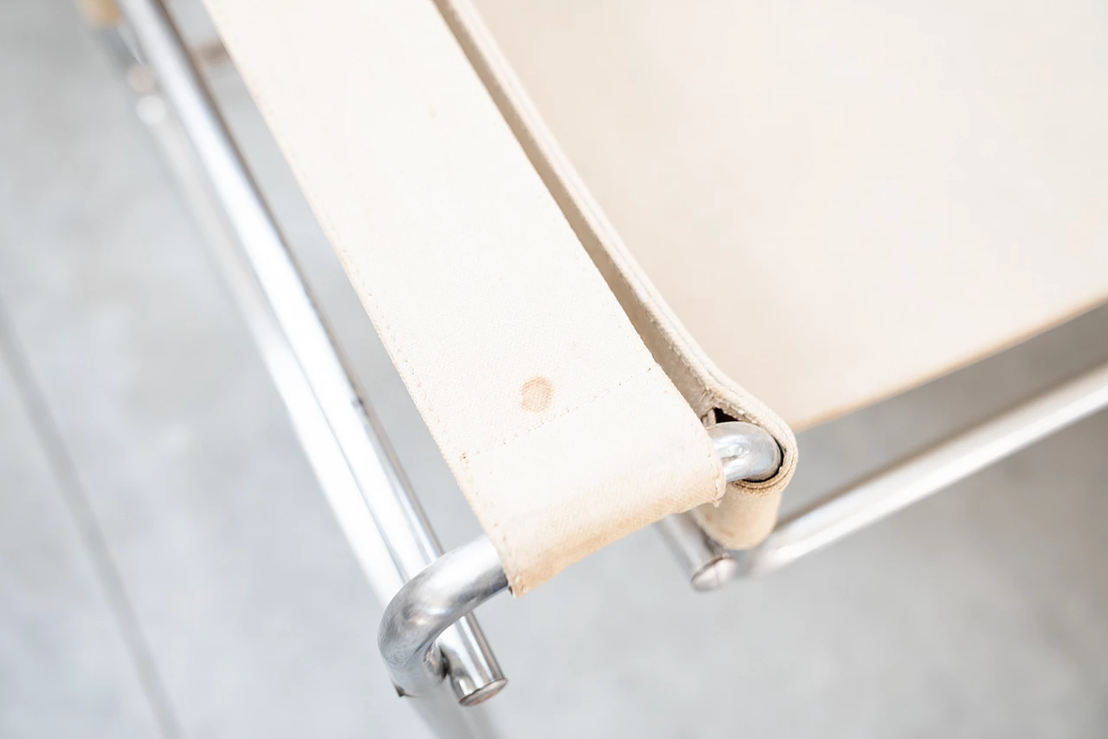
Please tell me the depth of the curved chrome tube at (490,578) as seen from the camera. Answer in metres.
I'd estimate 0.427 m.

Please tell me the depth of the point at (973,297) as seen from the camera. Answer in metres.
I'd estimate 0.638 m.

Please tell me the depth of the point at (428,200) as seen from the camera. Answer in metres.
I'd estimate 0.483 m.

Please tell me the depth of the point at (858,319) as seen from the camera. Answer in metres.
I'd estimate 0.634 m.

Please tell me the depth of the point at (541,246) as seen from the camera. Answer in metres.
I'd estimate 0.471 m.

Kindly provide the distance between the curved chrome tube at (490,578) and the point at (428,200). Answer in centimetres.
I'd say 15.8 cm.

